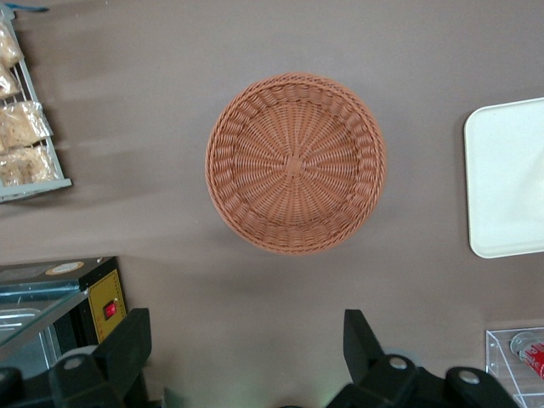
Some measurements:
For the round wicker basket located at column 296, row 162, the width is 289 millimetres.
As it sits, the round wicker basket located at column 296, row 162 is 59 millimetres tall.
